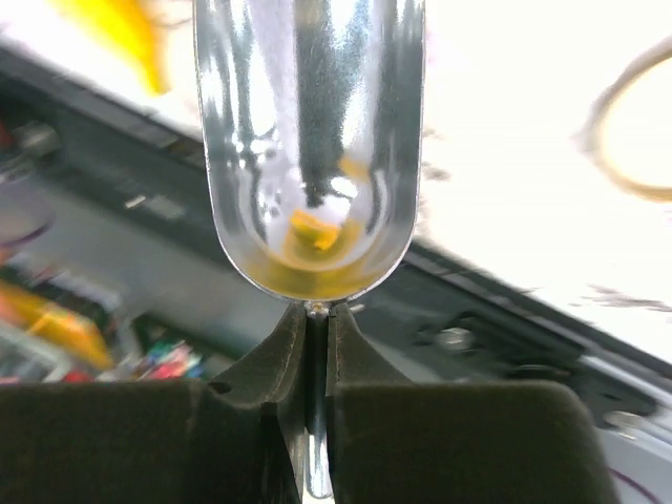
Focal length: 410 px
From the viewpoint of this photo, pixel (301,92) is 11.1 centimetres away.
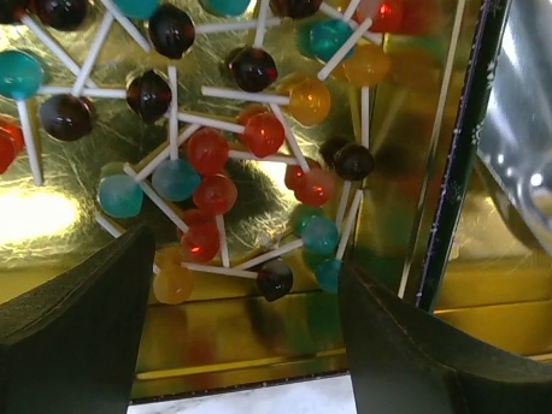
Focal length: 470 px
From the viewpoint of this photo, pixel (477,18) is 12.1 centimetres away.
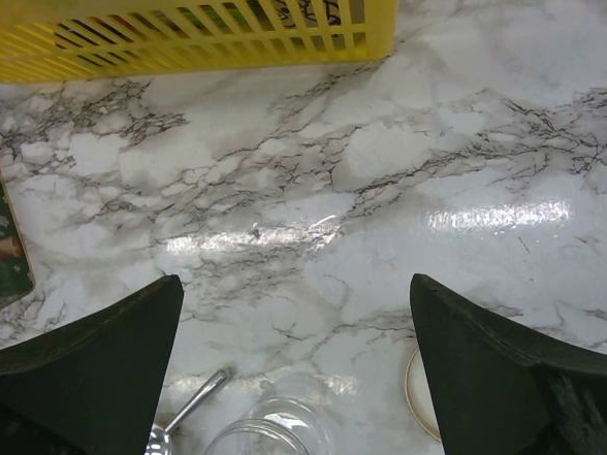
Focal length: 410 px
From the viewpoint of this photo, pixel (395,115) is 31.4 centimetres away.
